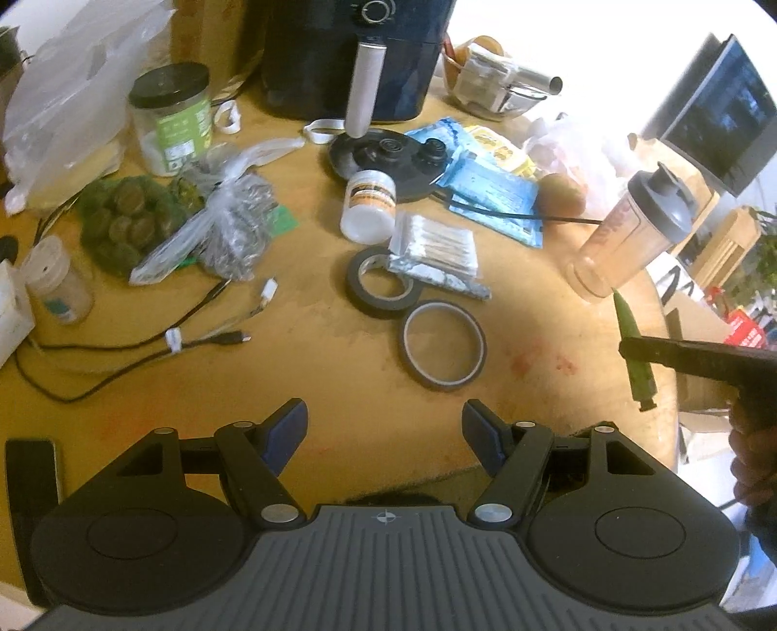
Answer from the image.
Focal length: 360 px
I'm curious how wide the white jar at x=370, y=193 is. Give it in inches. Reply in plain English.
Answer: The estimated width of the white jar at x=370, y=193 is 2 inches.
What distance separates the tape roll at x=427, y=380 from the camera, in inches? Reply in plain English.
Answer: The camera is separated from the tape roll at x=427, y=380 by 11 inches.
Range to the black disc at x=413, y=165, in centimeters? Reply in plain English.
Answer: Seen from the camera, the black disc at x=413, y=165 lies at a depth of 40 centimeters.
